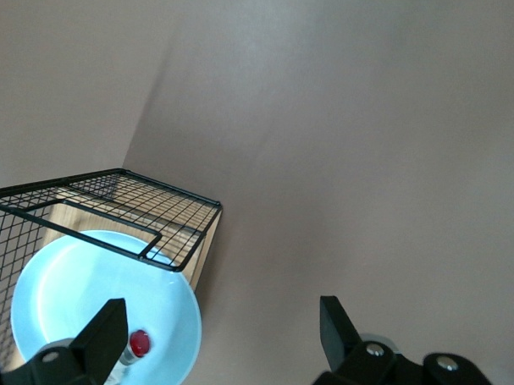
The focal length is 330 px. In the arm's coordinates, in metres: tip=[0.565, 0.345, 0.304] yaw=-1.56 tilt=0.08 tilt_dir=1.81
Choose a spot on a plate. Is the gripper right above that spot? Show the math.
Plate: at (74, 292)
Going straight down, the gripper lands at: (251, 196)
Offset right in the picture ≈ -0.169 m
Offset up in the picture ≈ -0.067 m
Picture right, in the arm's axes = (cos(yaw), sin(yaw)) = (cos(-1.56), sin(-1.56)) = (0.011, -1.000)
Picture up, in the arm's axes = (-sin(yaw), cos(yaw)) = (1.000, 0.011)
Move = offset right · picture right + offset up · picture up = -0.169 · (0.011, -1.000) + (-0.067) · (1.000, 0.011) = (-0.069, 0.168) m
Target = tip + move = (0.565, 0.345) + (-0.069, 0.168) = (0.496, 0.513) m
Distance to move = √((-0.069)² + 0.168²) = 0.182 m
Lined up (within 0.02 m)? 0.182 ≥ 0.02, so no
